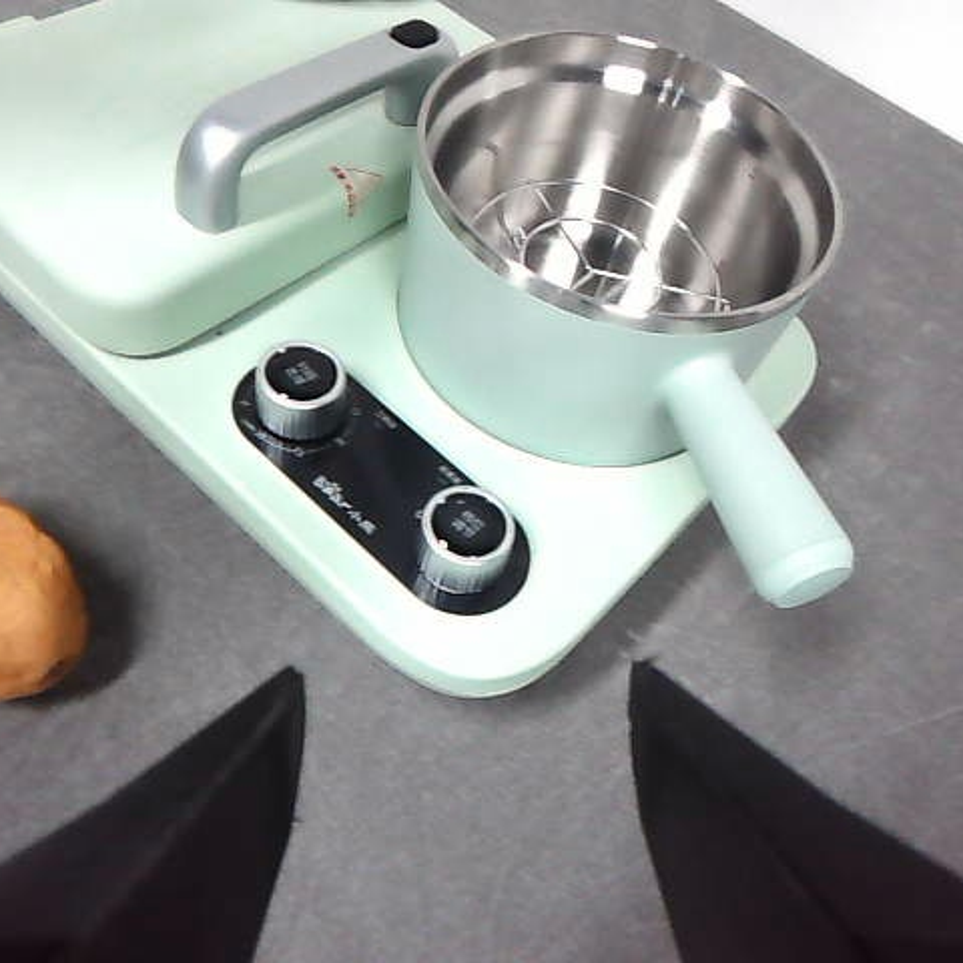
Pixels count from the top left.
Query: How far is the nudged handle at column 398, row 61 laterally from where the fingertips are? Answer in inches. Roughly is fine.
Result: Estimate: 1 in left.
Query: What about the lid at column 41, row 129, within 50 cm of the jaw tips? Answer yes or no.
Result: yes
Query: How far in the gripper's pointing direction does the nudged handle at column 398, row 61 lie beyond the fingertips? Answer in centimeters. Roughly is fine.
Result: About 29 cm along the axis.
